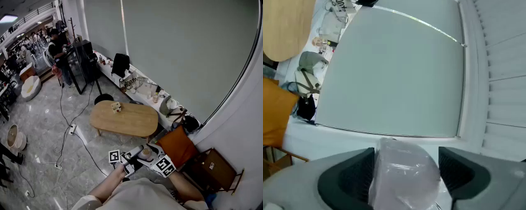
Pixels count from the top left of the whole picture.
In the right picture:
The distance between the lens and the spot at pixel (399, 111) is 43.1 in.
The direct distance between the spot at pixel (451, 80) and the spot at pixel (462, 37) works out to 47.6 in.
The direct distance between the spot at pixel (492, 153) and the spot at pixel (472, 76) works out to 51.6 in.
